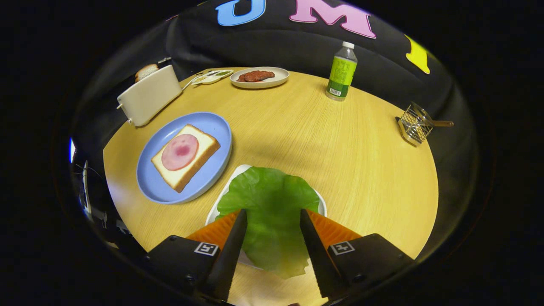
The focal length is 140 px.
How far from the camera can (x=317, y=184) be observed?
0.20 meters

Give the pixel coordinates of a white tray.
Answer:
(212, 216)

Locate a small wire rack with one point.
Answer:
(415, 124)

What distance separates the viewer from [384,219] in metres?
0.15

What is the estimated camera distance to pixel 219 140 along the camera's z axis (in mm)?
238

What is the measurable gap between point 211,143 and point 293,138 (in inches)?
5.72

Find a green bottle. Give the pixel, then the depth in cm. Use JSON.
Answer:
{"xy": [341, 72], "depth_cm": 25.1}

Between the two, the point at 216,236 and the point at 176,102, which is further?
the point at 176,102

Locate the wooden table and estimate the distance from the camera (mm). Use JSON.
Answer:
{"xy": [340, 161], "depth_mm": 220}

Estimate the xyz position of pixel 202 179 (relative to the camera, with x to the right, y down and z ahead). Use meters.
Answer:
(-0.115, 0.038, 0.193)

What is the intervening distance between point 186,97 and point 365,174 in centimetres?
57.0

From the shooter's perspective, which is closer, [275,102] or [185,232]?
[185,232]

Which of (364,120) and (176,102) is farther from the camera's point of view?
(176,102)

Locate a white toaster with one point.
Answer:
(150, 101)

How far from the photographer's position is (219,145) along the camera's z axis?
22.4 cm

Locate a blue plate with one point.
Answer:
(153,183)

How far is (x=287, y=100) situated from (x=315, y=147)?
0.594 ft

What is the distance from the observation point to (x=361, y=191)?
0.19 meters

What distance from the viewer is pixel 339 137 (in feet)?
0.83

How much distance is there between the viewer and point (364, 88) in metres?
0.44

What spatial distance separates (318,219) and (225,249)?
90mm

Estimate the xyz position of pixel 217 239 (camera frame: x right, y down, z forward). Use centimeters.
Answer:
(-4.6, 7.2, 8.4)

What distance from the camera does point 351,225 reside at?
0.15 meters
